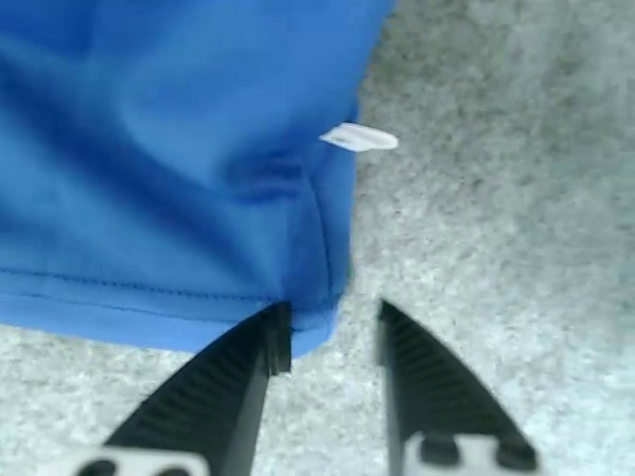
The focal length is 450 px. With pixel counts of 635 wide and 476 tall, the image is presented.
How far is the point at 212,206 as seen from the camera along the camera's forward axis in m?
0.113

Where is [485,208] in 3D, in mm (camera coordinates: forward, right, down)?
(130, 49, -9)

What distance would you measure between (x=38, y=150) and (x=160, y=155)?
30mm

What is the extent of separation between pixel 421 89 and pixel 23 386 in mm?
143

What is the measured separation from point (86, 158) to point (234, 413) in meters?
0.070

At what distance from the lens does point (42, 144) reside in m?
0.108

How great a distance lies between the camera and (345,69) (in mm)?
106

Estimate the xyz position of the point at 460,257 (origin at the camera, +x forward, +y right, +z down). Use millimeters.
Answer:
(136, 44, 6)

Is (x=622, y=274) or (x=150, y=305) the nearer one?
(x=150, y=305)

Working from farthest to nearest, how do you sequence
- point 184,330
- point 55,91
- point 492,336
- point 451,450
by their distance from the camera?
point 492,336 → point 184,330 → point 55,91 → point 451,450

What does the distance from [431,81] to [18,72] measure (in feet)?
0.319

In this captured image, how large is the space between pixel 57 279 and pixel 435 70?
0.371ft

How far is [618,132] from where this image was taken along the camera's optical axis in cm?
12.5

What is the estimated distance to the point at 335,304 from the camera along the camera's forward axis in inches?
5.13

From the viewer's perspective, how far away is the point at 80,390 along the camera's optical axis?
0.451 ft

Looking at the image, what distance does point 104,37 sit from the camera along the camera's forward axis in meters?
0.098

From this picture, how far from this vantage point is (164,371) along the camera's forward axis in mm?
139

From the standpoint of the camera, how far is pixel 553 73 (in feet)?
0.384

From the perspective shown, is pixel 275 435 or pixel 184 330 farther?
pixel 275 435

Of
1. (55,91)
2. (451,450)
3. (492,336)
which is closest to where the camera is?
(451,450)

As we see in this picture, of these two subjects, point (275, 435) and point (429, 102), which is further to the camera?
point (275, 435)

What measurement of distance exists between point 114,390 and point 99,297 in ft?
0.119

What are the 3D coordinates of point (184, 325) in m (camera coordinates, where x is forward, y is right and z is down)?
(0.123, -0.036, 0.024)
